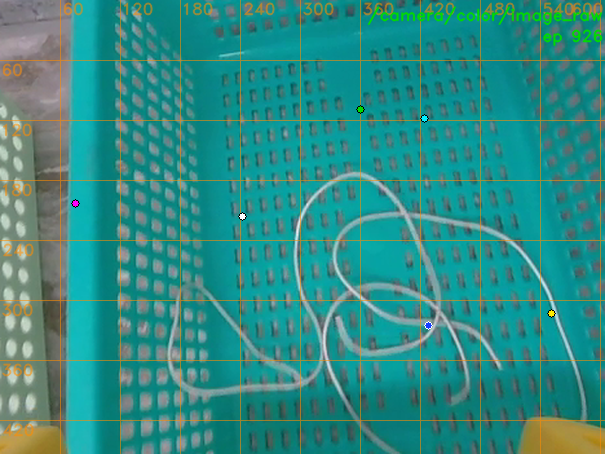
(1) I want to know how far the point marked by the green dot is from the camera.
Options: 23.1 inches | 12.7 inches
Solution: 12.7 inches
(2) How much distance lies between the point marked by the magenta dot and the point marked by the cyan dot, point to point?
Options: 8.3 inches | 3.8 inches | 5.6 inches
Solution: 8.3 inches
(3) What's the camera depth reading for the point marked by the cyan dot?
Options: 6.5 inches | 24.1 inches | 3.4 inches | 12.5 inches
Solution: 12.5 inches
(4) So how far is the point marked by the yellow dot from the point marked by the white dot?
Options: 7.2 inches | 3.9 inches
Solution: 7.2 inches
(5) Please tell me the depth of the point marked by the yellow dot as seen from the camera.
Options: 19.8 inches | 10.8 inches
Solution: 10.8 inches
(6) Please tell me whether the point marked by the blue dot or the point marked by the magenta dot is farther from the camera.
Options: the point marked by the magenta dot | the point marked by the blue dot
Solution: the point marked by the blue dot
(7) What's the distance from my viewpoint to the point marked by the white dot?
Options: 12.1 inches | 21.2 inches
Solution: 12.1 inches
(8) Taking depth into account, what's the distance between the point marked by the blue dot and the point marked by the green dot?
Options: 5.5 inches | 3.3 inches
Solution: 5.5 inches
